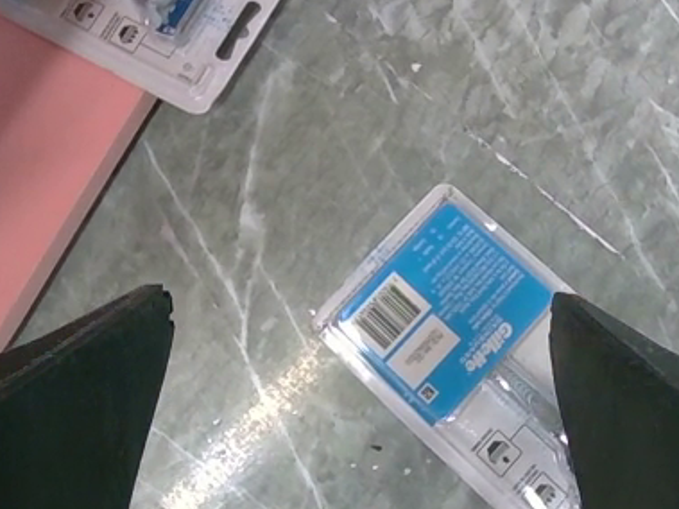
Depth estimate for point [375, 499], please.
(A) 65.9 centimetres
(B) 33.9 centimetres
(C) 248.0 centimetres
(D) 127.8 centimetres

(B)

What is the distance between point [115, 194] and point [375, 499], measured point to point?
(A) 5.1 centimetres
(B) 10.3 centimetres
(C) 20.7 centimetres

(C)

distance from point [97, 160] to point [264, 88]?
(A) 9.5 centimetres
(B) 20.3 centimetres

(A)

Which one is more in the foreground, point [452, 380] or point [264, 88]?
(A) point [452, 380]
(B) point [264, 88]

(A)

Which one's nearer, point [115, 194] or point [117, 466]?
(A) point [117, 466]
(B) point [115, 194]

(A)

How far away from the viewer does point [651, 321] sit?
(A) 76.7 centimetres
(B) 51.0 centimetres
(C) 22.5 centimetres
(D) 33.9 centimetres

(D)

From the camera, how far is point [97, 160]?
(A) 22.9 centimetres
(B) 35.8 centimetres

(B)

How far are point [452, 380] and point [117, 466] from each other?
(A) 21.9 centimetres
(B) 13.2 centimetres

(A)

